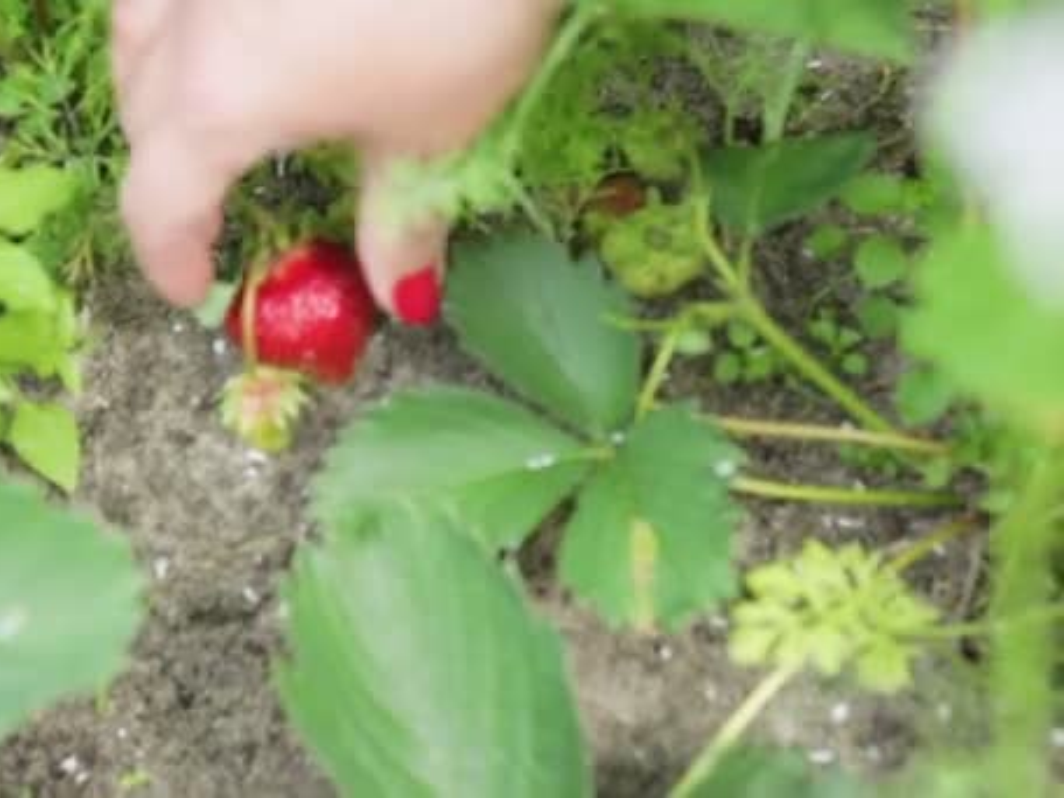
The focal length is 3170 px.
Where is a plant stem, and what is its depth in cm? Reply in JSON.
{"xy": [827, 435], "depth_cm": 61.1}
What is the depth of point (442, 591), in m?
0.554
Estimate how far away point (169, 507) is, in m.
0.633
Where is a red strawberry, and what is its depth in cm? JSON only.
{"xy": [309, 313], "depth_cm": 61.5}
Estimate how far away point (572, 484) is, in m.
0.590
